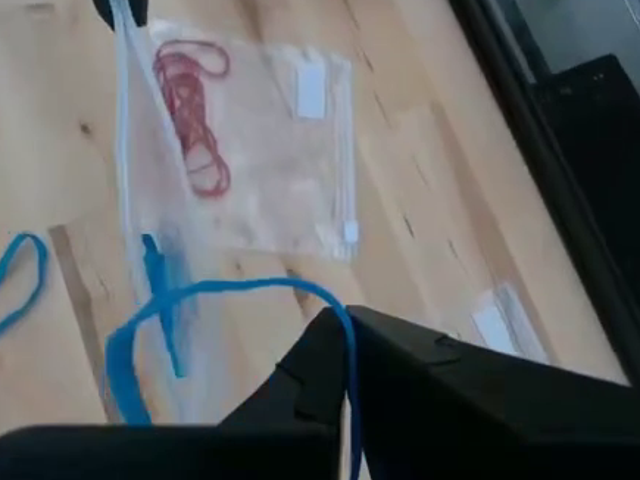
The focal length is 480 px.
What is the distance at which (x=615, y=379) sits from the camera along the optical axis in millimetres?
373

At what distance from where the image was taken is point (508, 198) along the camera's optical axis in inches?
15.34

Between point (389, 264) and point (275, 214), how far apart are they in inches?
3.47

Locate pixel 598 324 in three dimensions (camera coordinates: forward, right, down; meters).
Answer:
(0.382, 0.217, 0.066)

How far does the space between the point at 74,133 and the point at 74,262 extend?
8.5 cm

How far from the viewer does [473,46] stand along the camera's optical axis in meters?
0.415

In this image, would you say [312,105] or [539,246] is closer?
[312,105]

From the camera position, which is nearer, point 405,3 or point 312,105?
point 312,105

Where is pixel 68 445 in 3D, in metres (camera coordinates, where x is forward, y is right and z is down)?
(0.034, -0.019, 0.015)

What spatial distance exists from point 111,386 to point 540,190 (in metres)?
0.352

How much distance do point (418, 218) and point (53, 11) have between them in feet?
0.965

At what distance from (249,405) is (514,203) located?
0.370m

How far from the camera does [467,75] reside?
40.9cm

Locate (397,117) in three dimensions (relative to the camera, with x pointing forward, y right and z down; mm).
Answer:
(378, 60, -96)

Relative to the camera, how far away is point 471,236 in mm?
370

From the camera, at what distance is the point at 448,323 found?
13.54 inches

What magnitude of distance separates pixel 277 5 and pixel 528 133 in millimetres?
226

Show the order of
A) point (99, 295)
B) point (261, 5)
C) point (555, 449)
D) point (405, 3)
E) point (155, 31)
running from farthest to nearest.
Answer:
point (405, 3) > point (261, 5) > point (155, 31) > point (99, 295) > point (555, 449)

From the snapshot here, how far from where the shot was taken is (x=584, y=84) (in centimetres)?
66.1

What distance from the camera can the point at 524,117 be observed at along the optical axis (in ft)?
1.298

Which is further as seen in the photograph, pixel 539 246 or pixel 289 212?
pixel 539 246

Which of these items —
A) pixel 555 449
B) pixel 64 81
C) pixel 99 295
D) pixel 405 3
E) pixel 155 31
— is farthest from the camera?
pixel 405 3

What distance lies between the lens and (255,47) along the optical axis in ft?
1.163
